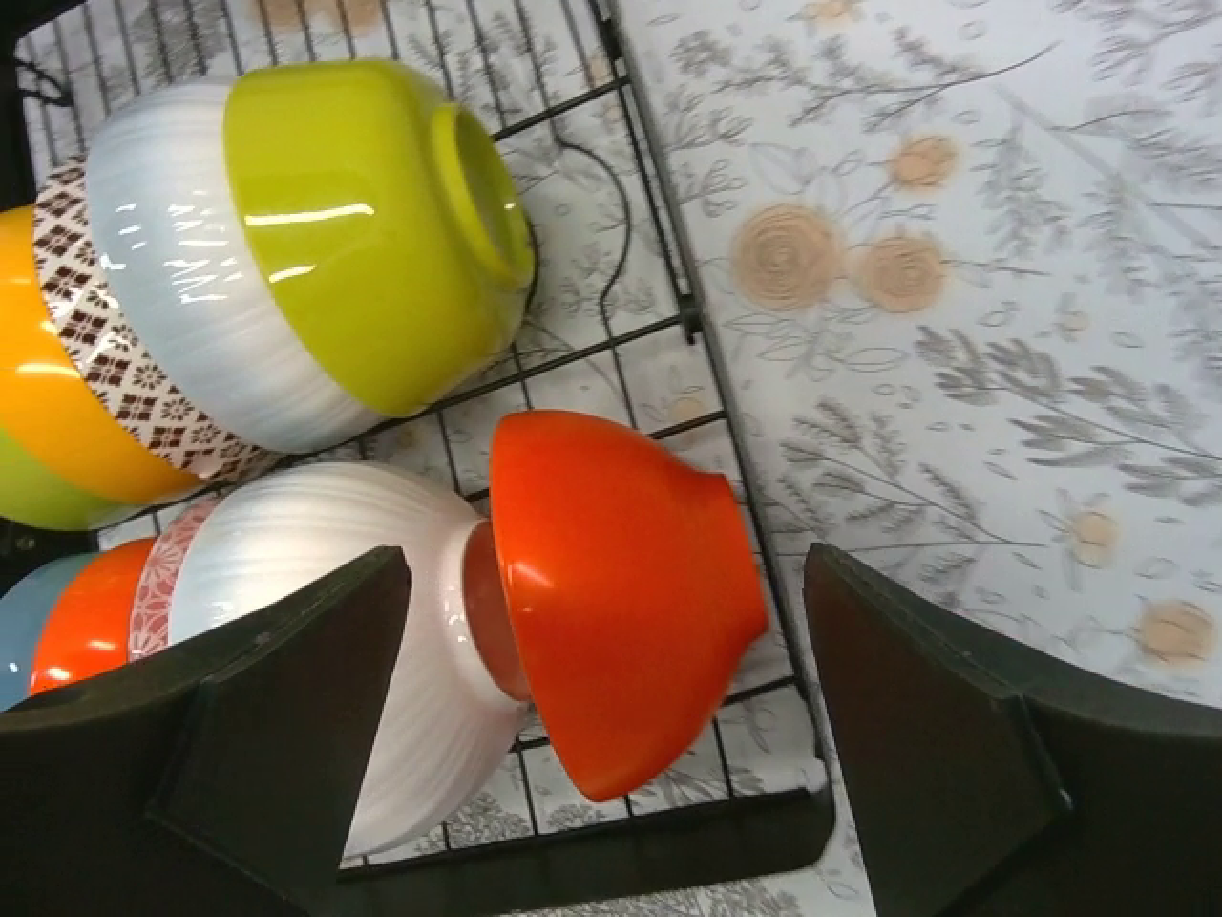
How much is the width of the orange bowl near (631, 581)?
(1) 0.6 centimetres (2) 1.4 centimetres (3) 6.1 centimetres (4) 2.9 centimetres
3
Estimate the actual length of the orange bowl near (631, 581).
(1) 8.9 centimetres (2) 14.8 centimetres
1
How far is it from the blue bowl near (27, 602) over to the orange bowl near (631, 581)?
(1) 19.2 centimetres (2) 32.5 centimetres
1
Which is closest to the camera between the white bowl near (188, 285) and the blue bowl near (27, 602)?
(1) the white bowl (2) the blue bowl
1
